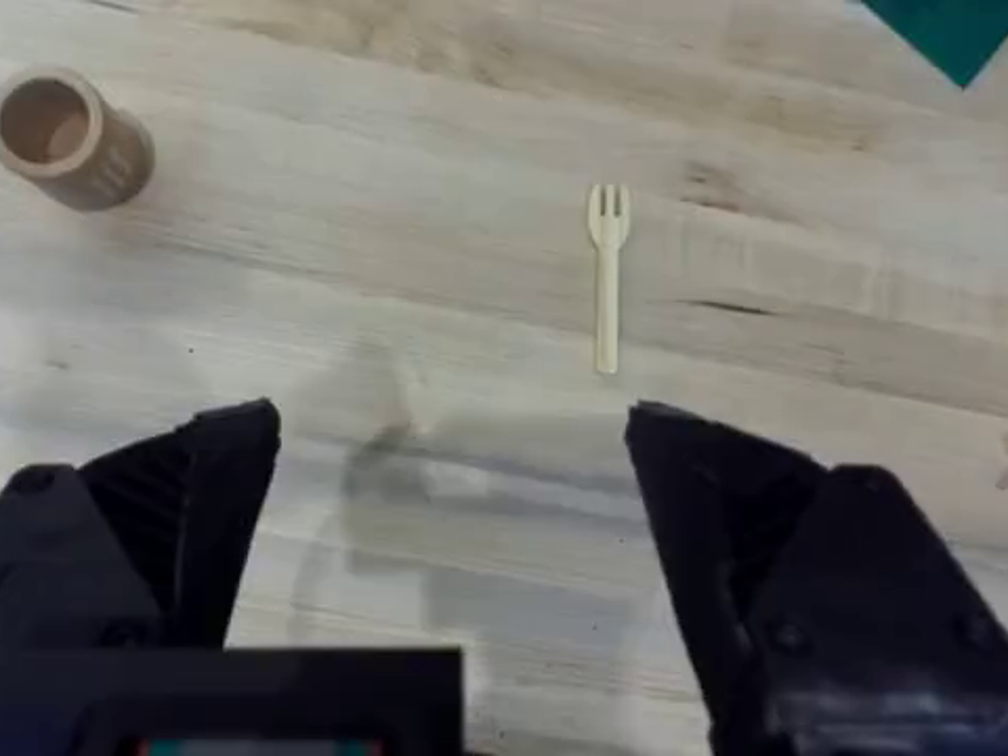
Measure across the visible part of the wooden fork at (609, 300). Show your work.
True size ≈ 11.3 cm
Opposite edges: (609, 185), (609, 374)
Size in pixels = 374 - 185 = 189 px
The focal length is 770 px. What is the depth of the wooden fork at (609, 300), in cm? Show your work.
Distance from the camera = focal length · true size / size in pixels = 770 · 11.3 / 189 = 46.0 cm
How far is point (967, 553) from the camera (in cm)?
45.6
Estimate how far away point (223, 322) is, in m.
0.435
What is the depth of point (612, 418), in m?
0.447
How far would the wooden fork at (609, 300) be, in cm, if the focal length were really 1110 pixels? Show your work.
Distance from the camera = focal length · true size / size in pixels = 1110 · 11.3 / 189 = 66.4 cm
